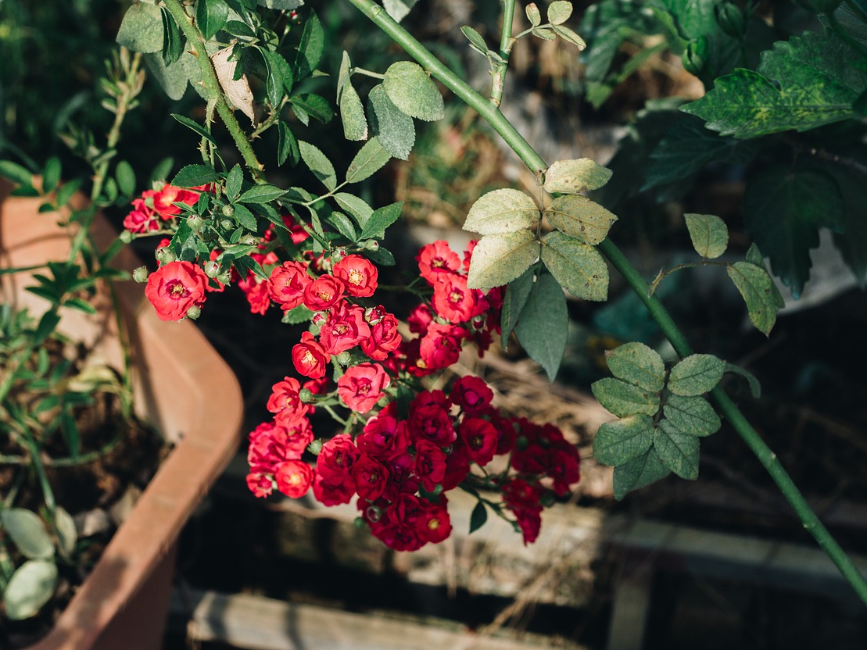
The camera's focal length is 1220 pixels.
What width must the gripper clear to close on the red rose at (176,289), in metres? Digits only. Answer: 0.028
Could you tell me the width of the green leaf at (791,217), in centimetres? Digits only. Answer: 5.9
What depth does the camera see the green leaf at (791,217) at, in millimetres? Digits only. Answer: 737
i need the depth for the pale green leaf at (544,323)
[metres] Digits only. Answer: 0.599
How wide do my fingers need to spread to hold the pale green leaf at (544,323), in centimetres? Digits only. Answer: 3.0
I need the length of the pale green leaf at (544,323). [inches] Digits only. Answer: 2.0
